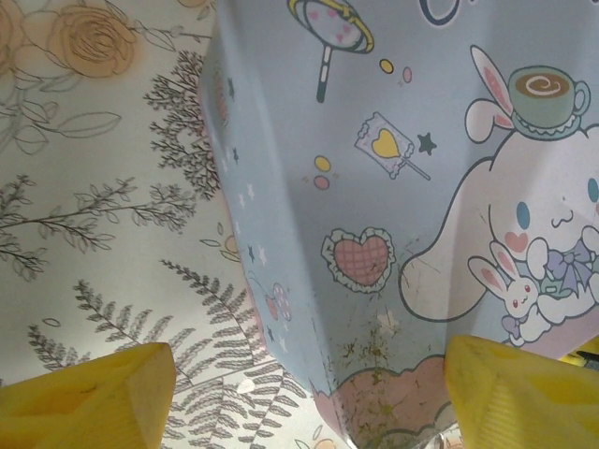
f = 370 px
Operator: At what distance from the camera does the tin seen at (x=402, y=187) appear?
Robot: 0.087 meters
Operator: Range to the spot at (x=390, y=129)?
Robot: 0.085 meters
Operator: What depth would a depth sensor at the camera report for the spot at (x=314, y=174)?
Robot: 0.079 meters
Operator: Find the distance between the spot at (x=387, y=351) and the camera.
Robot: 0.086 meters
